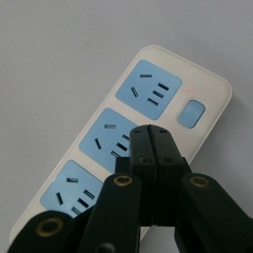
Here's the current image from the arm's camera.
the blue switch at (x=192, y=114) depth (from camera) (centimetres): 14.5
shallower of the white power strip at (x=122, y=142) and the point at (x=178, y=219): point at (x=178, y=219)
the point at (x=66, y=95) depth value (centimetres): 19.5
distance from camera to the point at (x=88, y=116) (centimetres): 18.7
the point at (x=247, y=155) depth value (centimetres): 16.1
the point at (x=214, y=88) camera depth (centimetres): 14.7
the point at (x=106, y=41)/the point at (x=88, y=188) closer to camera: point at (x=88, y=188)
